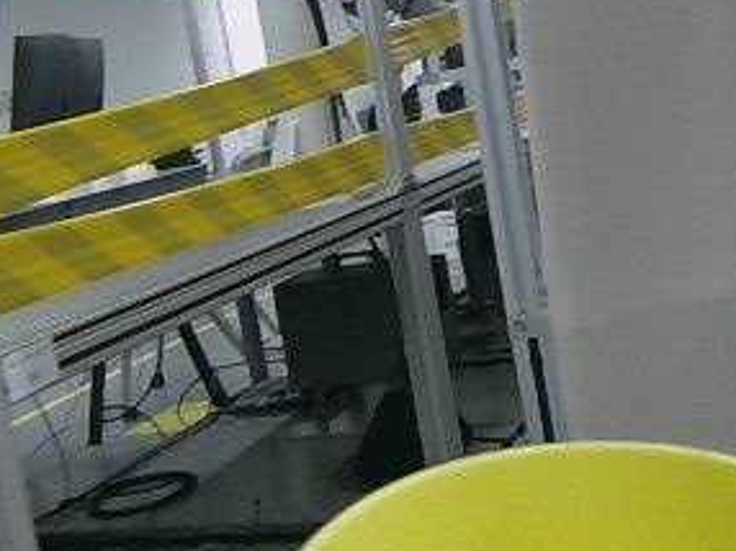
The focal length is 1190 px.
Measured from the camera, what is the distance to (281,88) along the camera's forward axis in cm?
205.0

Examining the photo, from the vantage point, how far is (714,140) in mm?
898

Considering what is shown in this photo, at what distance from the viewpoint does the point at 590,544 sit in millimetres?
153

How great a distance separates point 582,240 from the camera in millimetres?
953

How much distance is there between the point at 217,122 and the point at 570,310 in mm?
1028

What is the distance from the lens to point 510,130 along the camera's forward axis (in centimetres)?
103.2

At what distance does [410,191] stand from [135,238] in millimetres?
787

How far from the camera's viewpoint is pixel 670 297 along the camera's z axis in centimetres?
93.5

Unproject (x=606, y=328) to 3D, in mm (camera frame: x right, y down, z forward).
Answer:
(192, 43, 958)

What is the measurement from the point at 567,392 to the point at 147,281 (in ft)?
2.603

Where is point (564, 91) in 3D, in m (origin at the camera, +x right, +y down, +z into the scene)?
(0.157, -0.147, 0.937)

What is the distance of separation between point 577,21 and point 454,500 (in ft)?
2.686

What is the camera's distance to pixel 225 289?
1.749 metres

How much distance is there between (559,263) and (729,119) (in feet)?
0.592

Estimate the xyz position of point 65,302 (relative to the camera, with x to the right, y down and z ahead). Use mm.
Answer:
(-369, 31, 1533)

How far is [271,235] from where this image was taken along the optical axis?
1.884 meters

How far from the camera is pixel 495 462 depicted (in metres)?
0.152
